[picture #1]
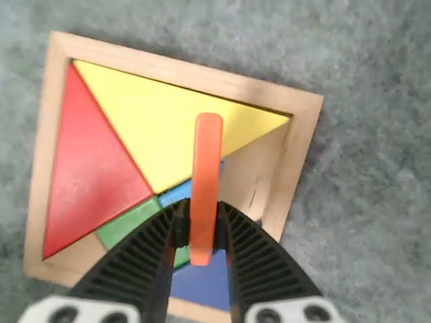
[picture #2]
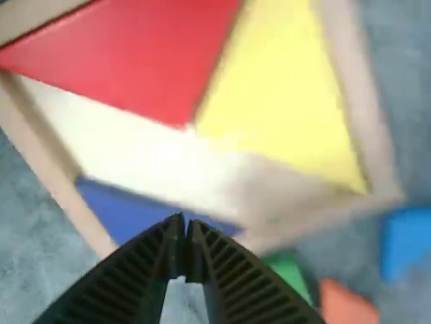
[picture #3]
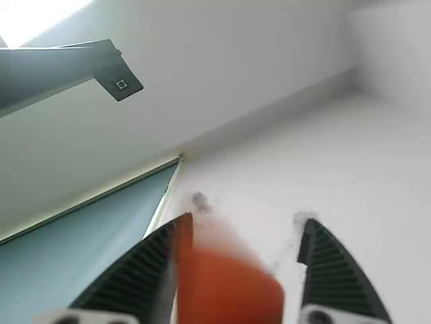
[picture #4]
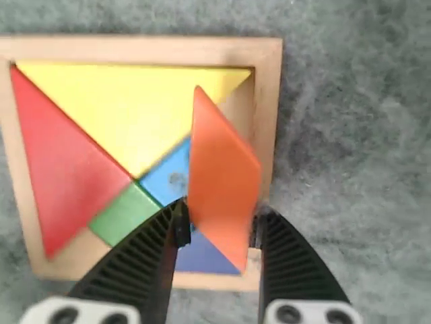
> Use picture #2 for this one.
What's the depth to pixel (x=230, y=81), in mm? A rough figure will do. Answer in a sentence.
Pixel (x=230, y=81) sits about 140mm away.
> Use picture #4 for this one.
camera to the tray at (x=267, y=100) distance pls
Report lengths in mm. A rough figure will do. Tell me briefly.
Somewhere near 124mm.
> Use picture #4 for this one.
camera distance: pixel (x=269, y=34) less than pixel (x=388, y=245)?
yes
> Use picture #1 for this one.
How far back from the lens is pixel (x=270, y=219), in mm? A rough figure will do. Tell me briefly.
Close to 144mm.
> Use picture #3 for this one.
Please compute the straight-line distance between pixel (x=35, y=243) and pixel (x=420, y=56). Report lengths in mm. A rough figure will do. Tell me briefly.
Looks like 2024mm.
